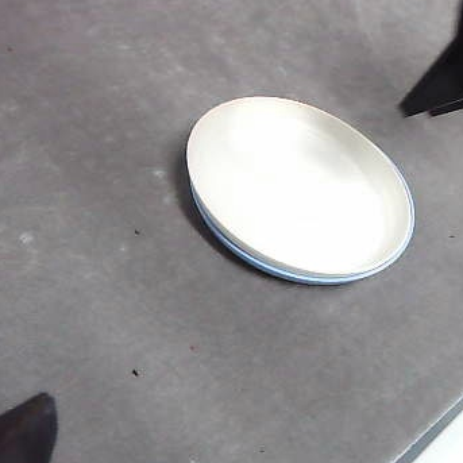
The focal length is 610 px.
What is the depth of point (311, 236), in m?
0.511
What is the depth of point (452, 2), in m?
0.854
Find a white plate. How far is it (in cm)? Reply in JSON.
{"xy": [292, 184], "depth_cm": 54.4}
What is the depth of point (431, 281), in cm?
53.1
